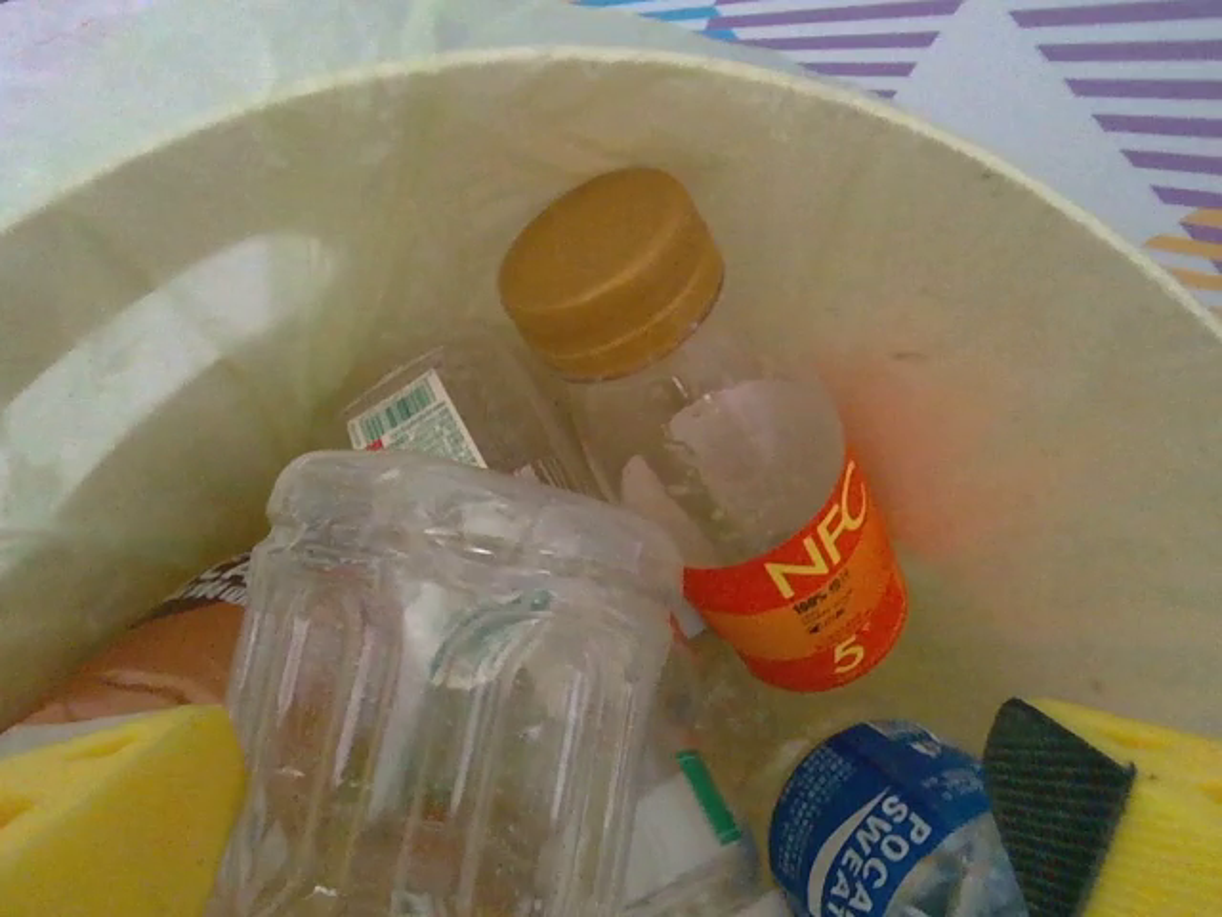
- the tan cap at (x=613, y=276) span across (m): 0.038
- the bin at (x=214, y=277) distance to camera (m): 0.126
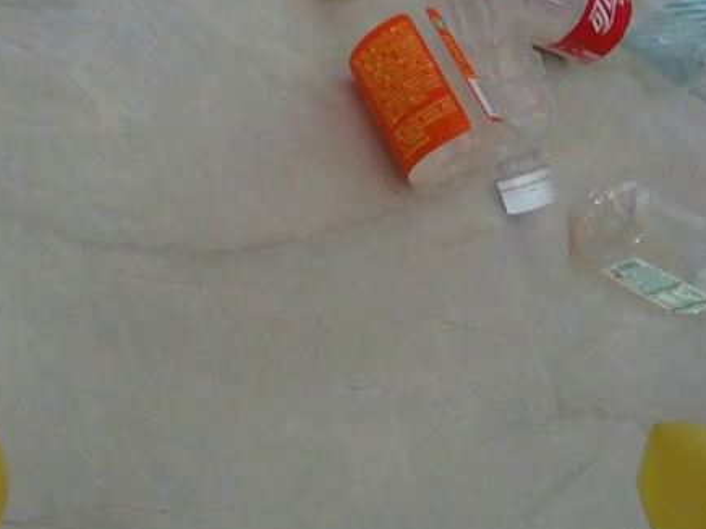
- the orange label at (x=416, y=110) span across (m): 0.044
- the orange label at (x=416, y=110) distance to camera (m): 0.322
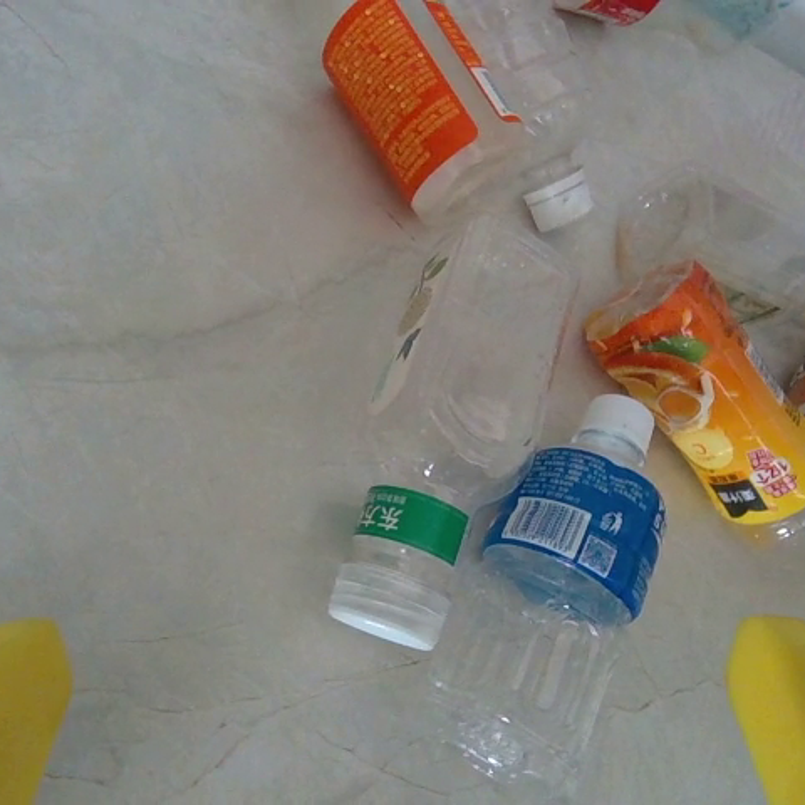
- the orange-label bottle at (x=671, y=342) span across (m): 0.054
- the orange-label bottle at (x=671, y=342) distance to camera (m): 0.295
